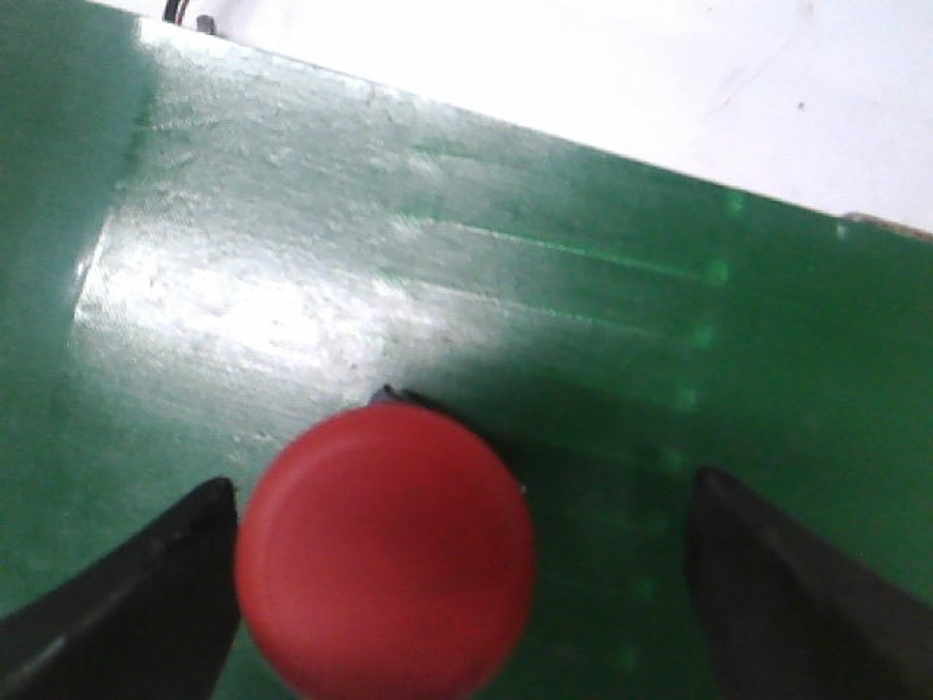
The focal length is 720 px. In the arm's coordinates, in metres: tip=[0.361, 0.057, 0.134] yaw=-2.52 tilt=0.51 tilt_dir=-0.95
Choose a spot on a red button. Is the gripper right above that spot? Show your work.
Red button: at (387, 546)
Going straight down, the gripper lands at: (480, 530)
Error right in the picture ≈ -0.010 m
Error up in the picture ≈ 0.003 m
Picture right, in the arm's axes = (cos(yaw), sin(yaw)) = (cos(-2.52), sin(-2.52)) = (-0.813, -0.582)
Picture up, in the arm's axes = (-sin(yaw), cos(yaw)) = (0.582, -0.813)
Move = error right × picture right + error up × picture up = -0.010 × (-0.813, -0.582) + 0.003 × (0.582, -0.813) = (0.010, 0.003) m
Target = tip + move = (0.361, 0.057) + (0.010, 0.003) = (0.371, 0.060) m
Distance to move = √(0.010² + 0.003²) = 0.010 m
Lined up (within 0.02 m)? 0.010 < 0.02, so yes
